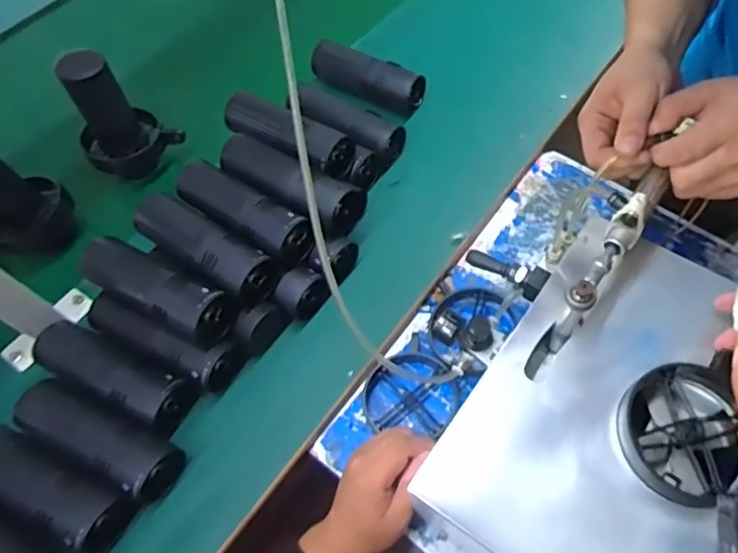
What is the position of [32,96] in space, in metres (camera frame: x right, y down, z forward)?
(-0.591, -0.319, 1.044)

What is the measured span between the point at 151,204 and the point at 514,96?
1.660 ft

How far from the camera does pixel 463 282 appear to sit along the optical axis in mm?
663

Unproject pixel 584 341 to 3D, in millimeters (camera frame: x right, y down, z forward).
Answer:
(179, 54, 436)

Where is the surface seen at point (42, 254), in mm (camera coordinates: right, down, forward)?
(-390, -26, 709)

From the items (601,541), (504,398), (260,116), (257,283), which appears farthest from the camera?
(260,116)

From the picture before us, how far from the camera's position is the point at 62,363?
1.983 feet

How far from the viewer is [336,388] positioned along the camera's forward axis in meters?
0.631

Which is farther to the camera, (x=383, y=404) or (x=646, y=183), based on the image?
(x=383, y=404)

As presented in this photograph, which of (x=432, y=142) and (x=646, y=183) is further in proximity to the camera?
(x=432, y=142)

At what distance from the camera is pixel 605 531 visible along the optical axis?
0.370m

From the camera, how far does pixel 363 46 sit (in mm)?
883

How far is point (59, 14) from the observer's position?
1.007m

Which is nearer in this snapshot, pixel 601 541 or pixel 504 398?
pixel 601 541

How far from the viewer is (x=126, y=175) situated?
75.8cm

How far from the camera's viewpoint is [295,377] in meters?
0.628

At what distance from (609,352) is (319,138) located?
15.51 inches

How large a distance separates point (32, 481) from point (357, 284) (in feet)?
1.177

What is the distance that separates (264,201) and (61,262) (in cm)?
31.3

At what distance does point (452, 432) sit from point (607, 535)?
0.130 m

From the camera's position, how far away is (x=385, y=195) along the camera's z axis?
0.710 m

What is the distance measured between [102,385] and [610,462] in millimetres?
479

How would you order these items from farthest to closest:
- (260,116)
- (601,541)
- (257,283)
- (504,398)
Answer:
(260,116)
(257,283)
(504,398)
(601,541)
